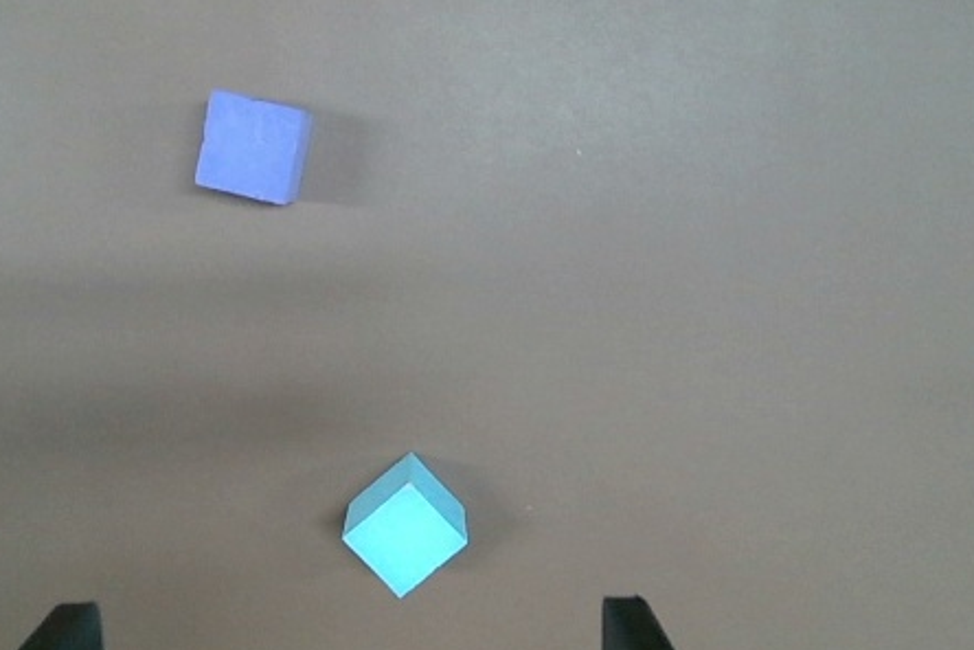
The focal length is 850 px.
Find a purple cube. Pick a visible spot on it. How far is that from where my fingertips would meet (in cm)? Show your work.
Where the fingertips would meet: at (354, 607), depth ≈ 16.4 cm
Purple cube: at (255, 148), depth ≈ 52.4 cm
Forward = object depth - fingertip depth = 52.4 - 16.4 = 36.0 cm
Right of the fingertips ≈ -8.5 cm
Down from the fingertips ≈ -15.2 cm
Total distance = √(forward² + right² + down²) = √(36.0² + (-8.5)² + (-15.2)²) = 40.0 cm
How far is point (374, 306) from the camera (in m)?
0.598
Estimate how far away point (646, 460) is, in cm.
61.4
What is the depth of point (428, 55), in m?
0.569
